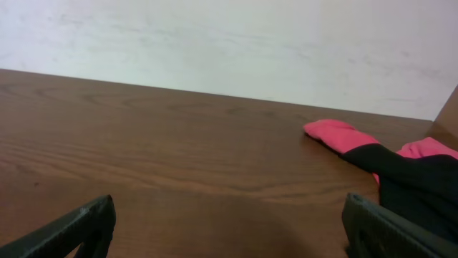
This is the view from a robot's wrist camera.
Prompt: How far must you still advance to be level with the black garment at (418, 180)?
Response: 8.8in

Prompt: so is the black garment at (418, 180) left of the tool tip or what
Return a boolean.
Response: false

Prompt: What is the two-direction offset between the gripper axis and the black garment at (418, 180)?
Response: right by 11.7in and down by 6.0in

